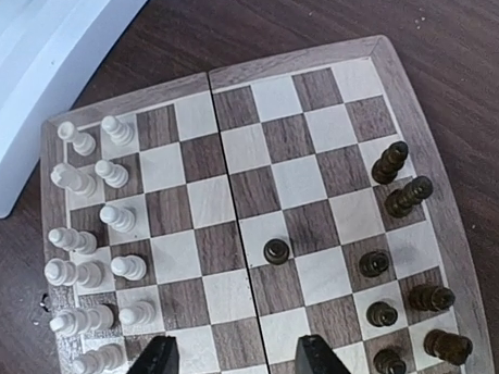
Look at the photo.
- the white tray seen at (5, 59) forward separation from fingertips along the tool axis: 25 cm.
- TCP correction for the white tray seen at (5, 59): 22 cm left and 5 cm up.
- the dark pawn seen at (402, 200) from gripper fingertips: 15 cm.
